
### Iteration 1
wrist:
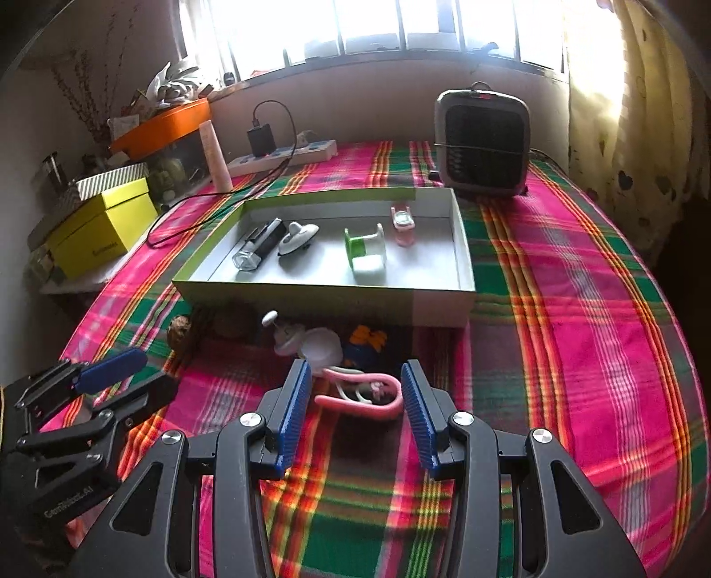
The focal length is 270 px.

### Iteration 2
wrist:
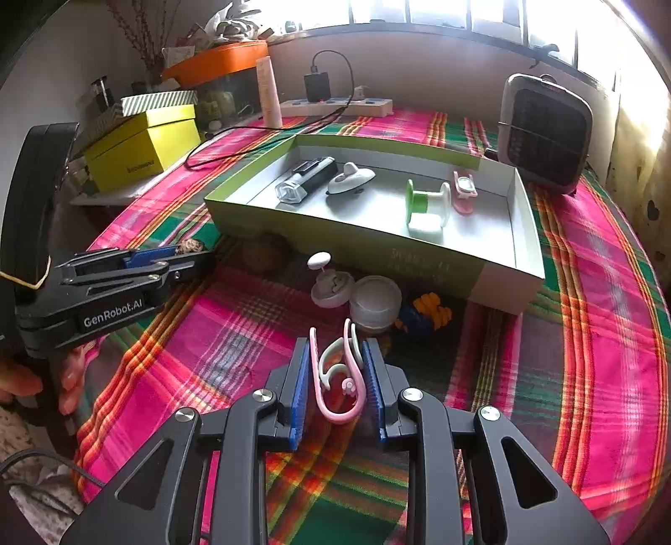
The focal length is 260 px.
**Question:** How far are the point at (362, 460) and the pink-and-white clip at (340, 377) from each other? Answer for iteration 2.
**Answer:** ~4.2 cm

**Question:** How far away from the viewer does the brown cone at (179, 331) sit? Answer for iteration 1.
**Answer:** It's 18.0 cm away.

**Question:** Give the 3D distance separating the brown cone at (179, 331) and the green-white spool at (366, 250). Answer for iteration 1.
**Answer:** approx 16.3 cm

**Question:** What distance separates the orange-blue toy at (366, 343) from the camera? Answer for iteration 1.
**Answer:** Maybe 16.0 cm.

